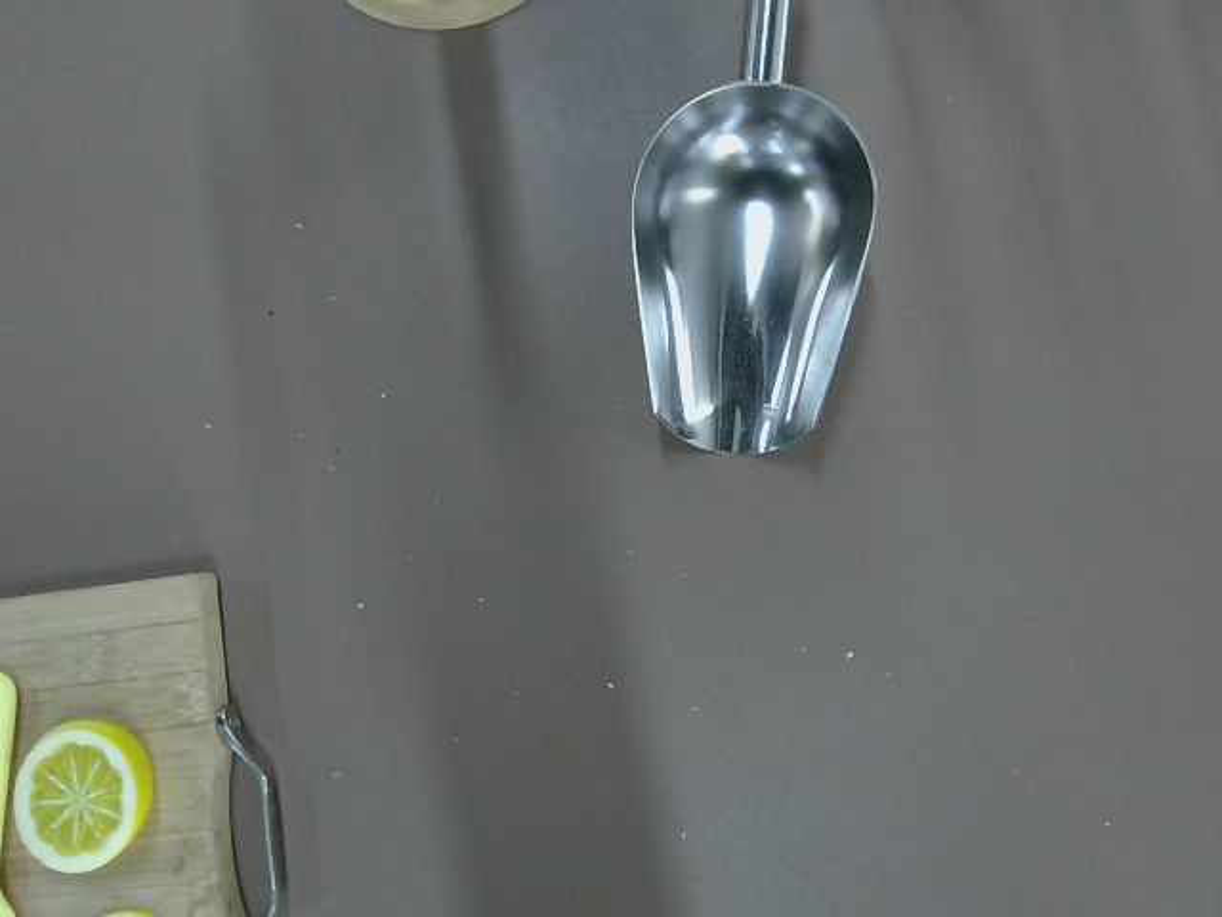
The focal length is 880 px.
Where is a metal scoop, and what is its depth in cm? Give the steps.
Position in the image: (751, 268)
Edges: (632, 227), (873, 227)
Size in the image = 873 - 632 = 241 px
Real size ≈ 9.6 cm
Distance from the camera = focal length × real size / size in the image = 880 × 9.6 / 241 = 35.1 cm
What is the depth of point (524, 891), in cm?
37.9
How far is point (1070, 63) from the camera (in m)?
0.38
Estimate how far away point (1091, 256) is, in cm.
37.5
